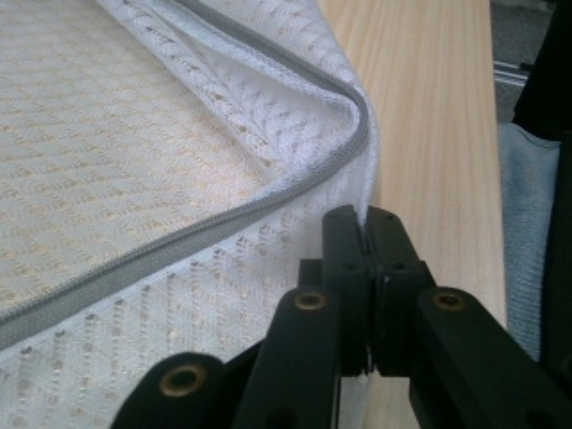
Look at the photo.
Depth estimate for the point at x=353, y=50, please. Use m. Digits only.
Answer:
0.153
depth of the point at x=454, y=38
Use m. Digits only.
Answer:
0.160
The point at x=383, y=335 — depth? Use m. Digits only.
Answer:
0.071
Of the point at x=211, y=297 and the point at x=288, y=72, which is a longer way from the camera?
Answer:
point at x=288, y=72
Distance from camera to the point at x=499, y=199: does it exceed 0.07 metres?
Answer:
yes
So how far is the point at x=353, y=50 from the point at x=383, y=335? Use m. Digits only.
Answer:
0.121
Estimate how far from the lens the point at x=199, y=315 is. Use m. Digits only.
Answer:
0.098
